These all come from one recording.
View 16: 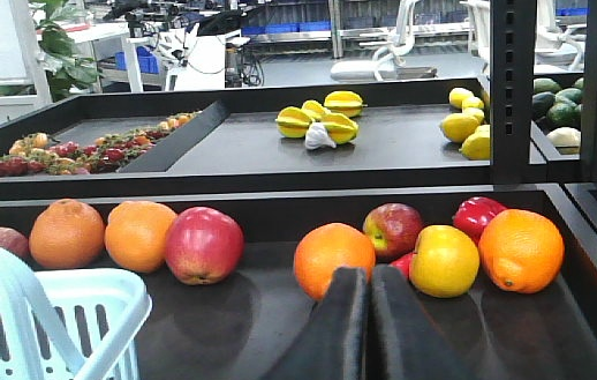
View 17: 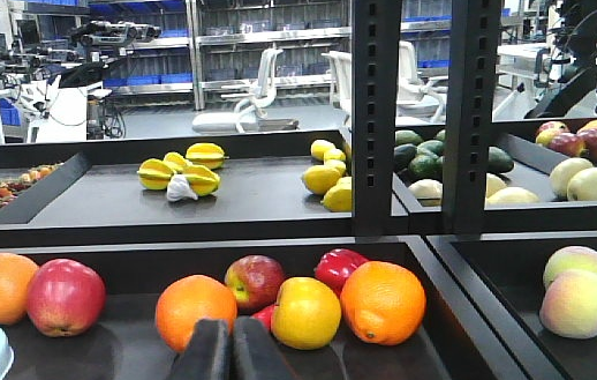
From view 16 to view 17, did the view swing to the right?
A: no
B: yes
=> B
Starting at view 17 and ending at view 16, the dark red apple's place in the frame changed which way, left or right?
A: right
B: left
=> A
